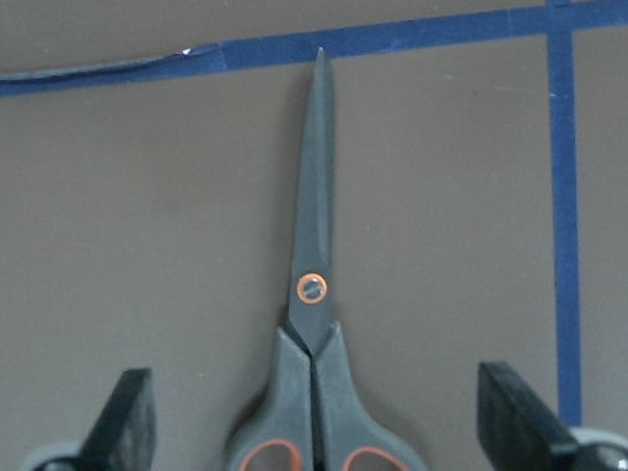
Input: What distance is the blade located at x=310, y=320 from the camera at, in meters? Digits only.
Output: 0.201
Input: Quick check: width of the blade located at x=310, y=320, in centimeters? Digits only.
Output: 1.3
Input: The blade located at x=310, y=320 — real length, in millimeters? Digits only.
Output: 94
